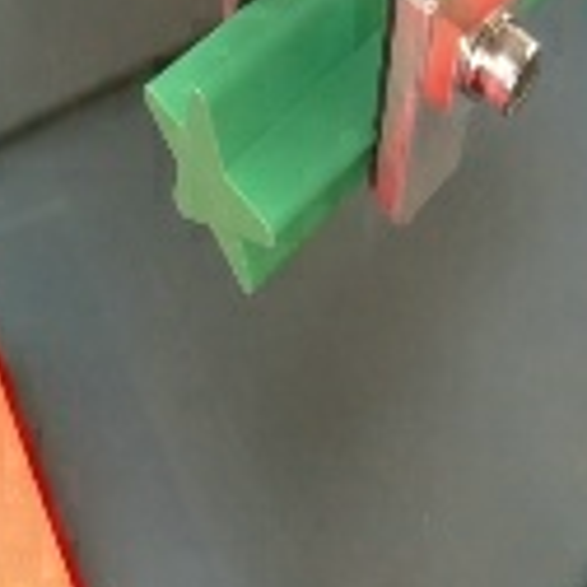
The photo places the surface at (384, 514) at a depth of 9 inches.
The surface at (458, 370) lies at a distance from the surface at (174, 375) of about 4 inches.
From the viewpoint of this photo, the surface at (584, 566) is 9 inches away.
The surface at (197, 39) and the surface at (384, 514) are 6 inches apart.
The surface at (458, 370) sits 10 inches from the camera.
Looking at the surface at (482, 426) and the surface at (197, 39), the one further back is the surface at (197, 39).
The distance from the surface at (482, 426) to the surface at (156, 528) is 4 inches.
